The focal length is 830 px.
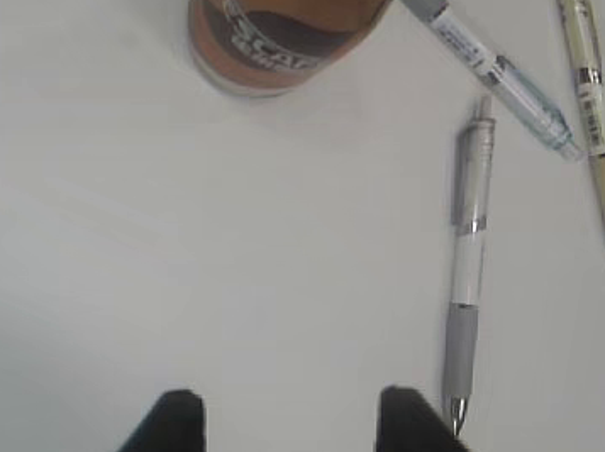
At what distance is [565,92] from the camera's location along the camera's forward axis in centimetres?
40.2

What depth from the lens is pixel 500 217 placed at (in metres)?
0.38

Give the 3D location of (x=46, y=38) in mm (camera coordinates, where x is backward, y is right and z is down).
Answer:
(-317, -98, -72)

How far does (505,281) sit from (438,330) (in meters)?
0.04

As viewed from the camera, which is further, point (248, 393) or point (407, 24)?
point (407, 24)

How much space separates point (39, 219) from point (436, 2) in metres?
0.19

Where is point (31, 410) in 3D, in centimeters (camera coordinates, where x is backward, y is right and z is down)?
(-30.2, -9.9, 6.7)

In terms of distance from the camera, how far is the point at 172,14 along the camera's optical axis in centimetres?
33.5

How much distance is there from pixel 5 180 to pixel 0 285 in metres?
0.04

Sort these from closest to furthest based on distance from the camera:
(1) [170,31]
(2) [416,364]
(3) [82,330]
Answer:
1. (3) [82,330]
2. (1) [170,31]
3. (2) [416,364]

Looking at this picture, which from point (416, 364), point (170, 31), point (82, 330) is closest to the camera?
point (82, 330)

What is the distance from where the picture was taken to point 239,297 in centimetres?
33.4

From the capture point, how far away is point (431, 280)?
0.37 m

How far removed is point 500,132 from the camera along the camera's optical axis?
387mm

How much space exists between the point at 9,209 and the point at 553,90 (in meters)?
0.25

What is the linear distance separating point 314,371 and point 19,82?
0.16 meters

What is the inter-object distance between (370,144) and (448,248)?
0.190 ft

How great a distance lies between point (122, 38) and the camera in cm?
32.7

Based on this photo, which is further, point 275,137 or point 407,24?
point 407,24

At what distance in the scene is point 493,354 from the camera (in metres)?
0.38

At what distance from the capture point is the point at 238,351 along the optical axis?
1.090ft

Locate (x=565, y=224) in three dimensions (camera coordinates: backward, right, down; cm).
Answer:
(-39.5, 12.3, -0.1)

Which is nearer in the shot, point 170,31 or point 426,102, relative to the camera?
point 170,31
